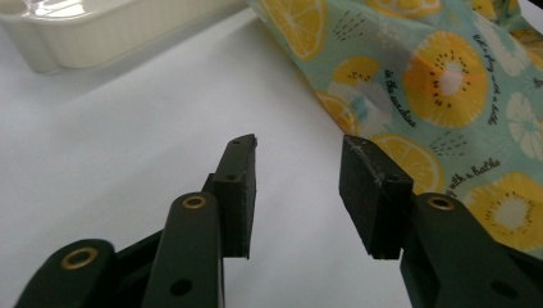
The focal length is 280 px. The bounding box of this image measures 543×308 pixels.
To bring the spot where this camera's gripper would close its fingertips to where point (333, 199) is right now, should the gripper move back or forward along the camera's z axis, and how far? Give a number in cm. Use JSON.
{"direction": "forward", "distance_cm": 5.7}

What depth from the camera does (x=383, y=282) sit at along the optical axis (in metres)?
0.15

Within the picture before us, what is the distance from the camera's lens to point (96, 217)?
13.5 cm

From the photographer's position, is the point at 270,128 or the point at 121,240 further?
the point at 270,128

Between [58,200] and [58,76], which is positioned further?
[58,76]

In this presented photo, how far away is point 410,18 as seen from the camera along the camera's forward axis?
5.41 inches

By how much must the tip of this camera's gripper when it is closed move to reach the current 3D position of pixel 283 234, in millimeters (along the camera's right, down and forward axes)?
(-3, 37, 40)

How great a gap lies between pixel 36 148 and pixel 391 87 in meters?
0.19

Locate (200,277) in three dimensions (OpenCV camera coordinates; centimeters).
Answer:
(-1.3, 2.3, 5.2)

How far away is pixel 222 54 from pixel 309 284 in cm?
16.3

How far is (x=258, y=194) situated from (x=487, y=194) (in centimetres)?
12.2

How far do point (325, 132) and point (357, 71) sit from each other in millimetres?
48

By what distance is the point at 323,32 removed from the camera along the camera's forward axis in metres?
0.16

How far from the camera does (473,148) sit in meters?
0.14

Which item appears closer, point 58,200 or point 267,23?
point 58,200

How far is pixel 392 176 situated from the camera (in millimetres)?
80

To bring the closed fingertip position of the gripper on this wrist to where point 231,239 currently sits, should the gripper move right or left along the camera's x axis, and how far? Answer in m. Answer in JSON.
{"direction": "left", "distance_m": 0.021}

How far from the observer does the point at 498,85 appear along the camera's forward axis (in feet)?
0.48

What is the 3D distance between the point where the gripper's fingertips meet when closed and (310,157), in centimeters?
6.9

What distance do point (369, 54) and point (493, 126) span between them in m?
0.07

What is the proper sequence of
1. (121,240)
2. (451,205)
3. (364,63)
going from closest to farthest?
(451,205) < (121,240) < (364,63)

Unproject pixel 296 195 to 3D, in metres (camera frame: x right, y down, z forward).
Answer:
(0.015, 0.025, 0.166)

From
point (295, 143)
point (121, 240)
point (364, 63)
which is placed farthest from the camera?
point (295, 143)

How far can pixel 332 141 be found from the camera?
7.50 inches

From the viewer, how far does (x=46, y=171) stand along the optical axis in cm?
14.0

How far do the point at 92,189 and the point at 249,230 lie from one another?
101mm

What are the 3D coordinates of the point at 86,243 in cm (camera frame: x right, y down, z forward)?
(-4.1, 2.0, 6.1)
